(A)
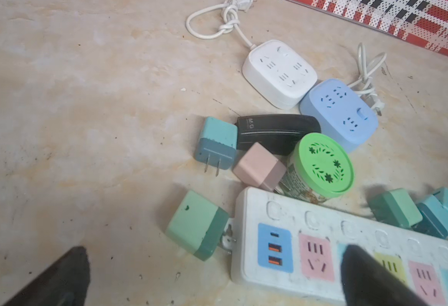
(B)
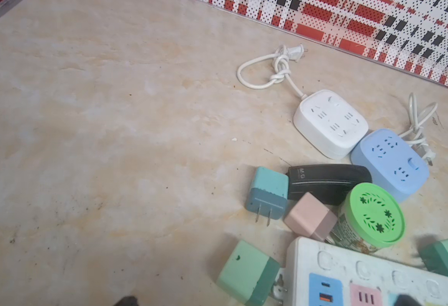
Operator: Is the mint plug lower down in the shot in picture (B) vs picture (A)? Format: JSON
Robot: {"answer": "yes"}
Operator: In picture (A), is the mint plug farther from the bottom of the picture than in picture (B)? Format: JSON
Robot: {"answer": "yes"}
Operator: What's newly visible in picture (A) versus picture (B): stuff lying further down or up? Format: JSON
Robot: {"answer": "down"}
